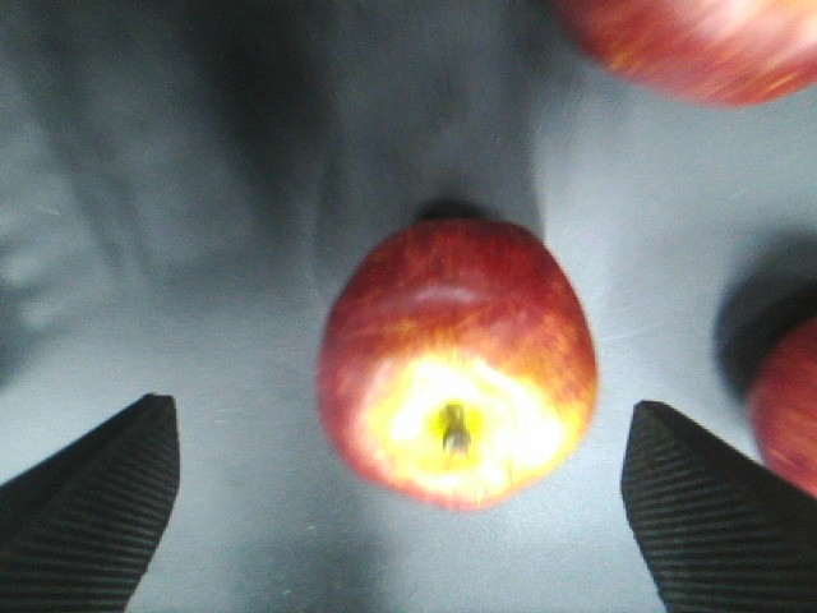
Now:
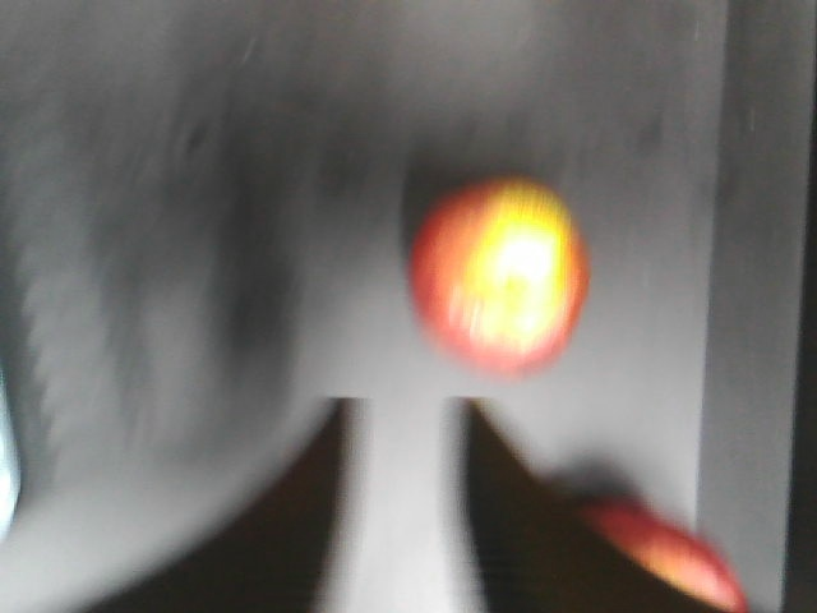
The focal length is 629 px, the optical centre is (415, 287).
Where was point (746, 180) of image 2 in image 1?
out of view
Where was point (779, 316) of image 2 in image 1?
out of view
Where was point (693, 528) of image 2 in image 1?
out of view
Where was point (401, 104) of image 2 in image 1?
out of view
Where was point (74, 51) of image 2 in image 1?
out of view
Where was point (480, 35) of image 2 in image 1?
out of view
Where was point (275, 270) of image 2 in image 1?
out of view
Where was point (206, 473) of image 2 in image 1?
[239, 273]
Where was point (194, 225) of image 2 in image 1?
out of view
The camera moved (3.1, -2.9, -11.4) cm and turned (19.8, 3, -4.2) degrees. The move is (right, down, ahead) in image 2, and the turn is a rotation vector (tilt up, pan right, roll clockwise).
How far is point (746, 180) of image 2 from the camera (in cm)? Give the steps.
In image 1: out of view, so can't triangulate
Estimated depth ~ 32.6 cm
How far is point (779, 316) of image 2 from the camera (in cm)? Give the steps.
In image 1: out of view, so can't triangulate
Estimated depth ~ 32.6 cm
